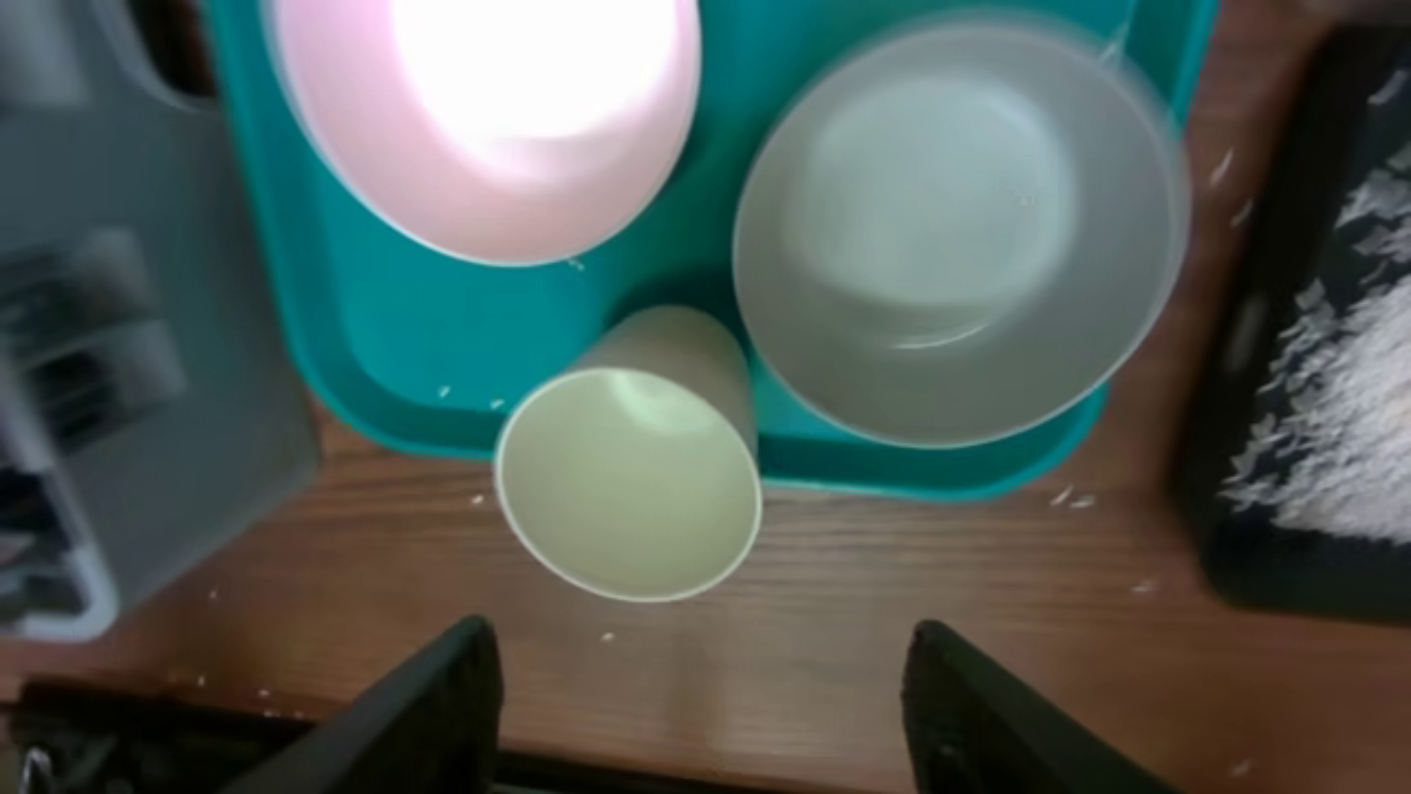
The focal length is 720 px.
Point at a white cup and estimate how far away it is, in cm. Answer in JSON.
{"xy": [629, 488], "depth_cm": 23.7}
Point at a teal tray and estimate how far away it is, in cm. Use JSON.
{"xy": [428, 334], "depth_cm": 28.6}
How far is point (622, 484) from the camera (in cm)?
23.6
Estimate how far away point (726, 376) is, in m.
0.223
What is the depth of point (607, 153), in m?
0.237
